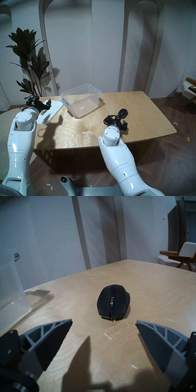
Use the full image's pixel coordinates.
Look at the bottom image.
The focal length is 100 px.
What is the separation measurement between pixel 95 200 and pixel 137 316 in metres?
1.838

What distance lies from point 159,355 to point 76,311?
0.182m

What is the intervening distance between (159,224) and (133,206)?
1.357 metres

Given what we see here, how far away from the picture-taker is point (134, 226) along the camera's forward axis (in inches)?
58.97

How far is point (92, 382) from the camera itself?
3.77 inches

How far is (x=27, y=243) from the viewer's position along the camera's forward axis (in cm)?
106.7

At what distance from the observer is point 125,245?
1.568 metres

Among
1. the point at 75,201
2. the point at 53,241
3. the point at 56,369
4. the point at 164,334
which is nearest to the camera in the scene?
the point at 164,334

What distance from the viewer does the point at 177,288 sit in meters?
0.228

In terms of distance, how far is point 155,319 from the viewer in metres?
0.158

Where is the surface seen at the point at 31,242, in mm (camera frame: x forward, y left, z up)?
(1086, 840, 644)

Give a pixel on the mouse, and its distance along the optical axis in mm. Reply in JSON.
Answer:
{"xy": [111, 301], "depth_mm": 178}

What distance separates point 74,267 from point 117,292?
3.984ft

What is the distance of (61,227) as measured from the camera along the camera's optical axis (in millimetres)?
1046

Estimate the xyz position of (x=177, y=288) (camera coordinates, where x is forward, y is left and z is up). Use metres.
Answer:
(0.225, -0.212, 0.013)

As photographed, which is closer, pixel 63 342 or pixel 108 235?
pixel 63 342

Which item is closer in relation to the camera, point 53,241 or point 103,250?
point 53,241

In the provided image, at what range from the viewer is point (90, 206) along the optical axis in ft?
4.124
